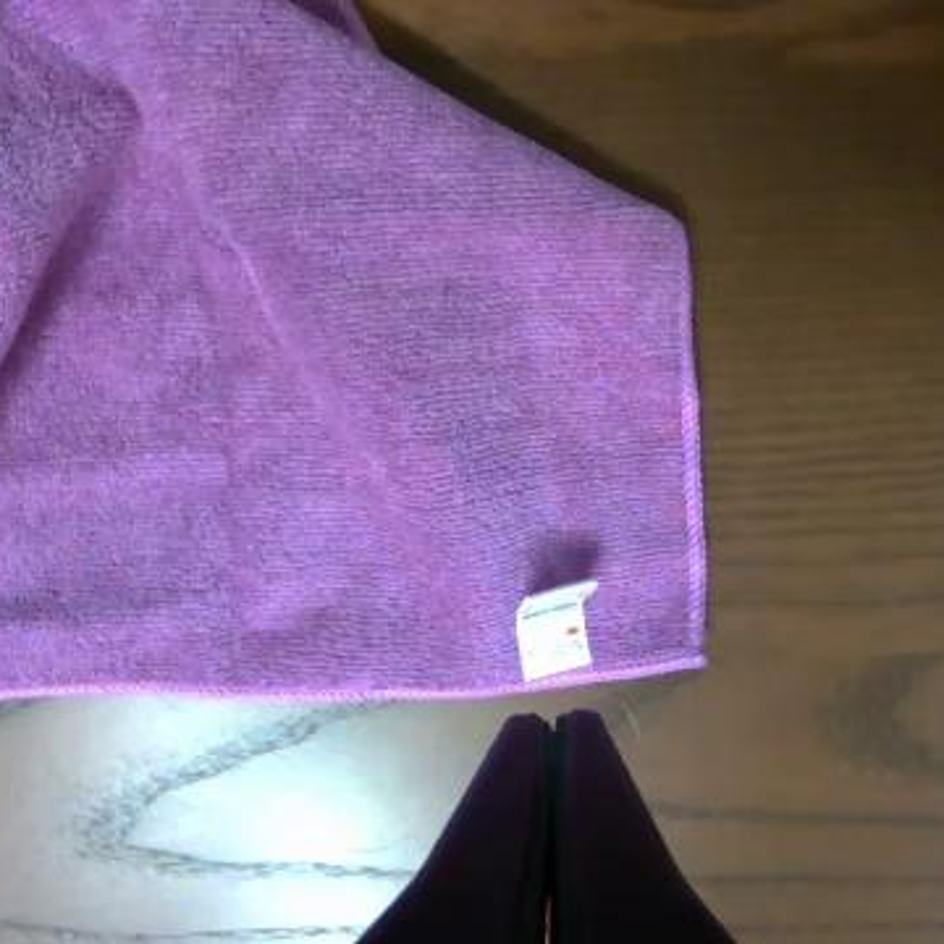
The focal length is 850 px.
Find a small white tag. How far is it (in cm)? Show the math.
Location: (551, 612)
Opposite edges: (553, 590), (566, 670)
Apparent size = √((566 - 553)² + (670 - 590)²) = 81 px
Physical size ≈ 2.4 cm
Distance = focal length · physical size / apparent size = 850 · 2.4 / 81 = 25.2 cm
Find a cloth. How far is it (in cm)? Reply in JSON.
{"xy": [237, 392], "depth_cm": 23.7}
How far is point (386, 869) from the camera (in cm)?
26.1
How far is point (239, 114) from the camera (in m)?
0.207
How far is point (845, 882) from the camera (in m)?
0.272
